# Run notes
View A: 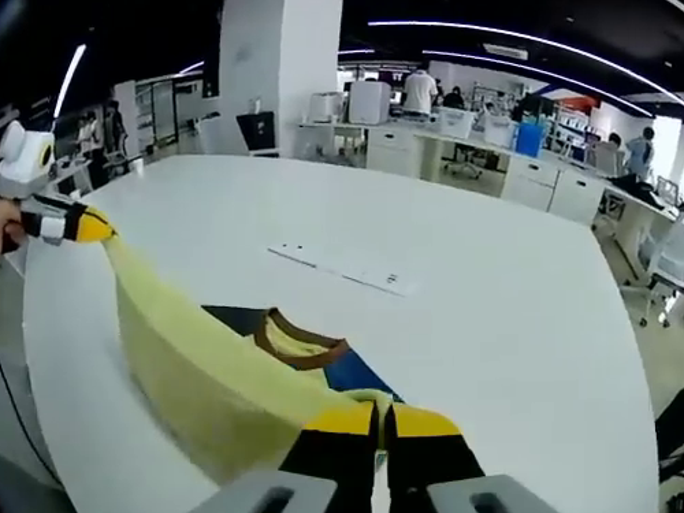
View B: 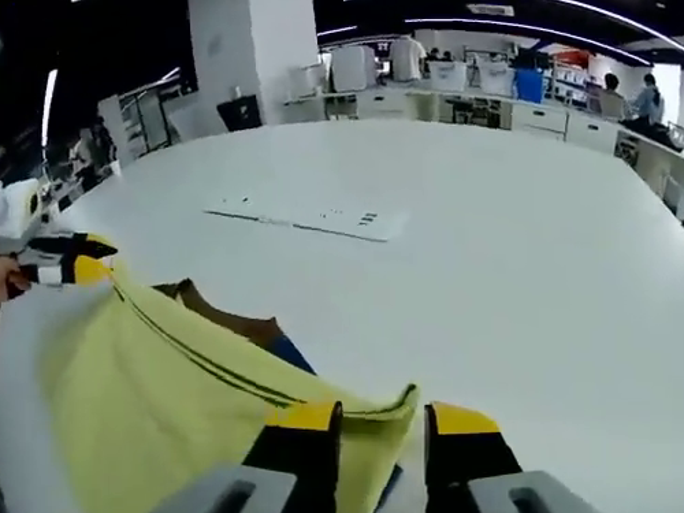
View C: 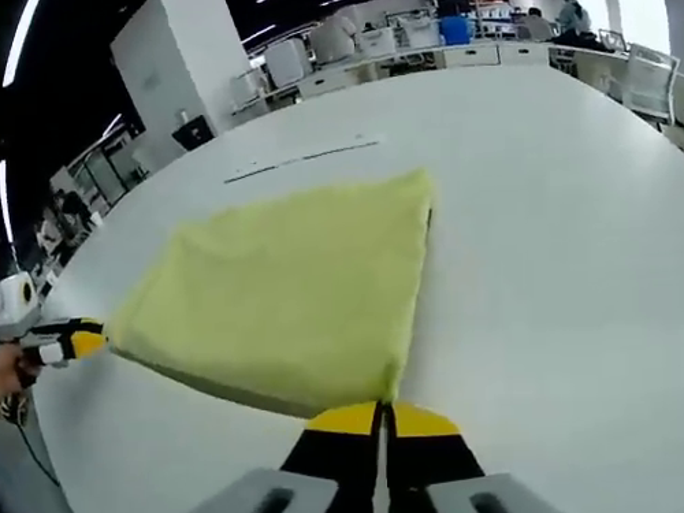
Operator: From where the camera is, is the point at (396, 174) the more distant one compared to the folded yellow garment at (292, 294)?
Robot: yes
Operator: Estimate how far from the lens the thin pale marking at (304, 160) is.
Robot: 417 millimetres
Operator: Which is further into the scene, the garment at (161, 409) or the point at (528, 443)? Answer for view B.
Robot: the garment at (161, 409)
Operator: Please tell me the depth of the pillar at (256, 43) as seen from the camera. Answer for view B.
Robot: 2044 millimetres
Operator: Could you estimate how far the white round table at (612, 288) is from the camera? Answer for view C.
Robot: 113 millimetres
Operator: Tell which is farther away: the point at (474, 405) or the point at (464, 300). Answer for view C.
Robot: the point at (464, 300)
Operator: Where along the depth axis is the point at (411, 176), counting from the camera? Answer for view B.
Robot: 403 millimetres
